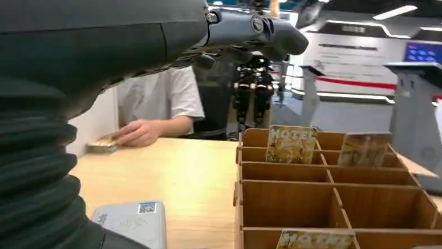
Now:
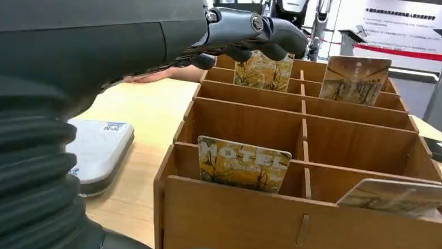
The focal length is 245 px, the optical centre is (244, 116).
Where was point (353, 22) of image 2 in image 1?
[310, 57]
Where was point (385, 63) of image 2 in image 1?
[386, 136]
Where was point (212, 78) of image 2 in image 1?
[246, 157]
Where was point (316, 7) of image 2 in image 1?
hidden
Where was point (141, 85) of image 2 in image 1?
[141, 149]
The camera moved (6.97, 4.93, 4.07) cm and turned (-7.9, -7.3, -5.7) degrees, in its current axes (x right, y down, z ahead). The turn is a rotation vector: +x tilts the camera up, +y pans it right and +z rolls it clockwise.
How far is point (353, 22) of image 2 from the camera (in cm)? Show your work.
Same point in image 1: (310, 57)
Lens distortion: small
Without the rotation = (310, 57) rotated by (7.9, 7.3, 5.7) degrees = (357, 25)
Disparity in x = 357 - 353 = 4 px, too small to triangulate
Depth by eye ~ 487.3 cm
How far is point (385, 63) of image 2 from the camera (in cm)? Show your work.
Same point in image 1: (386, 136)
Lens distortion: small
Without the rotation = (386, 136) rotated by (7.9, 7.3, 5.7) degrees = (429, 119)
Disparity in y = 119 - 63 = 56 px
Pixels from centre = 119 - 116 = 3 px
Depth = (focal length * move down - pixels from centre * move ahead) / disparity = (245 * 4.93 - 3 * 4.07) / 56 = (1207.85 - 12.21) / 56 = 1195.64 / 56 = 21.4 cm
